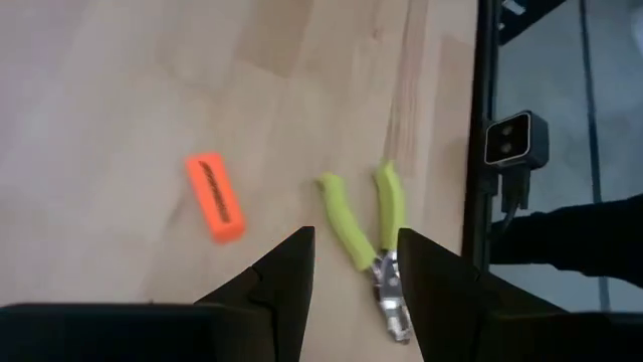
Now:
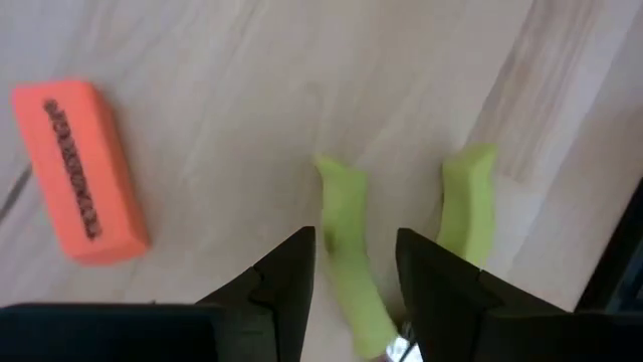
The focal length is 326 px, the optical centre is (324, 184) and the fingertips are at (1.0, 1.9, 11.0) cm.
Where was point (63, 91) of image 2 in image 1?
[207, 157]
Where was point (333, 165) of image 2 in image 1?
[328, 175]
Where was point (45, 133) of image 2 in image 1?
[201, 175]
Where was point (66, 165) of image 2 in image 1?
[211, 189]
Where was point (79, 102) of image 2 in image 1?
[215, 161]
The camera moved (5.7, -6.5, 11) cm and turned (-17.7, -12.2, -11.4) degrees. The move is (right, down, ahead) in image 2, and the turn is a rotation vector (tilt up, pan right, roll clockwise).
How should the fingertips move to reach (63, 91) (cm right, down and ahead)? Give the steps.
In image 1: (207, 157)
Lens distortion: small
Corrected for the turn = (207, 157) rotated by (17.7, 12.2, 11.4) degrees = (292, 37)
Parallax in x = 292 - 63 = 229 px
Pixels from centre = 292 - 324 = -32 px
Depth = (focal length * move right - pixels from centre * move ahead) / parallax = (326 * 5.7 - (-32) * 11) / 229 = (1858.2 - (-352)) / 229 = 2210.2 / 229 = 9.7 cm
Right of the camera = (x - centre x) * depth / focal length = (63 - 324) * 9.7 / 326 = -7.8 cm
Down from the camera = (y - centre y) * depth / focal length = (91 - 184) * 9.7 / 326 = -2.8 cm
From the fingertips = (right, down, depth) - fingertips = (-7.8, -2.8, 9.7) - (1.0, 1.9, 11.0) = (-8.8, -4.7, -1.3) cm
If I closed now, would that point be between the fingertips? no
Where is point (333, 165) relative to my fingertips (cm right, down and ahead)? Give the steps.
In image 1: (328, 175)
Lens distortion: small
Corrected for the turn = (328, 175) rotated by (17.7, 12.2, 11.4) degrees = (414, 77)
Parallax in y = 77 - 165 = -88 px
Pixels from centre = 77 - 184 = -107 px
Depth = (focal length * move down - pixels from centre * move ahead) / parallax = (326 * (-6.5) - (-107) * 11) / (-88) = (-2119 - (-1177)) / (-88) = -942 / (-88) = 10.7 cm
Right of the camera = (x - centre x) * depth / focal length = (333 - 324) * 10.7 / 326 = 0.3 cm
Down from the camera = (y - centre y) * depth / focal length = (165 - 184) * 10.7 / 326 = -0.6 cm
From the fingertips = (right, down, depth) - fingertips = (0.3, -0.6, 10.7) - (1.0, 1.9, 11.0) = (-0.7, -2.5, -0.3) cm
If I closed now, would that point be between the fingertips? no
